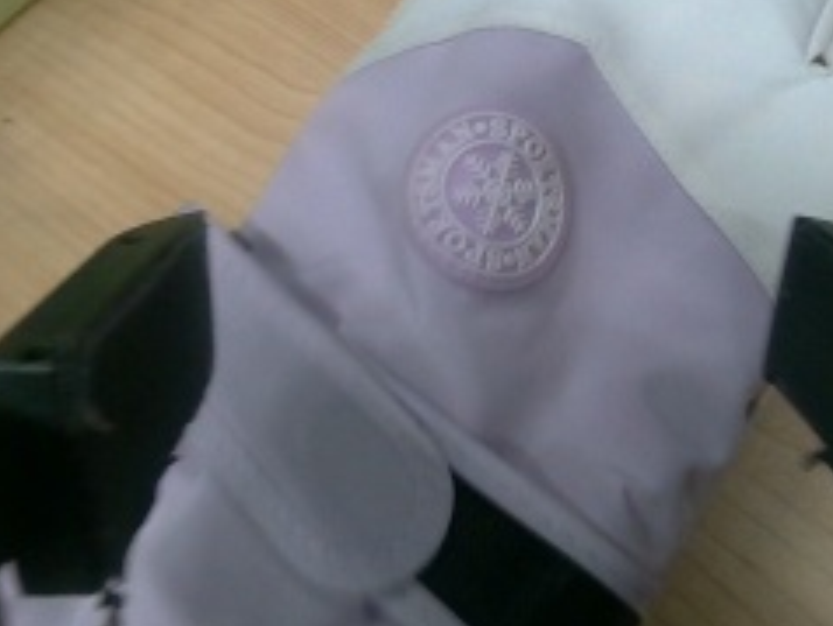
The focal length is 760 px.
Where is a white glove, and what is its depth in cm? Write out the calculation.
Position in the image: (649, 78)
Endpoints: (320, 115), (758, 386)
Size in the image = sqrt((758 - 320)^2 + (386 - 115)^2) = 515 px
True size: about 8.7 cm
Depth = focal length * true size / size in the image = 760 * 8.7 / 515 = 12.8 cm
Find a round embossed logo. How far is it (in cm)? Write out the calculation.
Position in the image: (484, 183)
Endpoints: (488, 113), (488, 285)
Size in the image = 285 - 113 = 172 px
True size: about 2.8 cm
Depth = focal length * true size / size in the image = 760 * 2.8 / 172 = 12.4 cm
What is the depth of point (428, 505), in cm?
10.5
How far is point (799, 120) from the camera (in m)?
0.127
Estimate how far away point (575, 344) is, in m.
0.119
